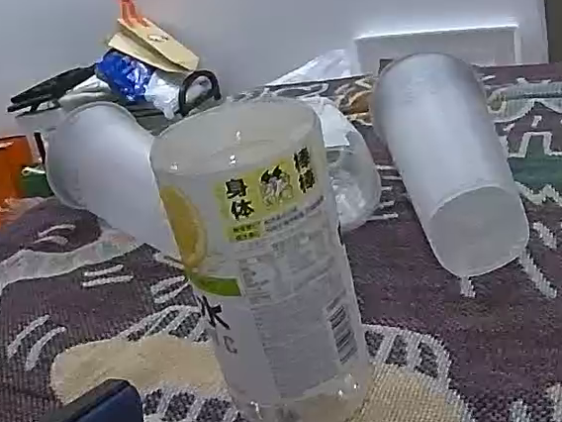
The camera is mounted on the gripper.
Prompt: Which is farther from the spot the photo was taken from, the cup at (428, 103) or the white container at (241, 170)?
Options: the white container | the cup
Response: the cup

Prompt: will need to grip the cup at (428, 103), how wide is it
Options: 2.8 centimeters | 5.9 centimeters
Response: 5.9 centimeters

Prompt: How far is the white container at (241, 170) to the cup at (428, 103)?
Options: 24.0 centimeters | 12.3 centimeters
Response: 24.0 centimeters

